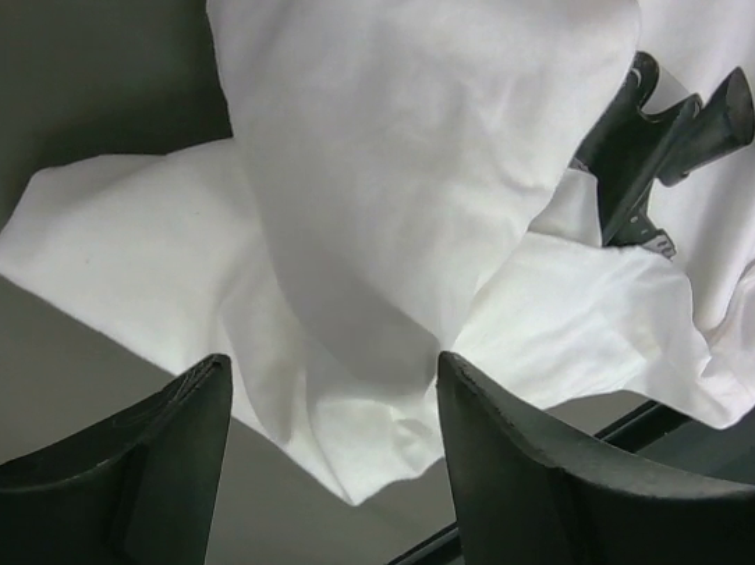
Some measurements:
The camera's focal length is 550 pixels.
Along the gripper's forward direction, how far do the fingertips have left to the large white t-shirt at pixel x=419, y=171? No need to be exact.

around 0.03 meters

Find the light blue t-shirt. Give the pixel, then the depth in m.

no light blue t-shirt in this image

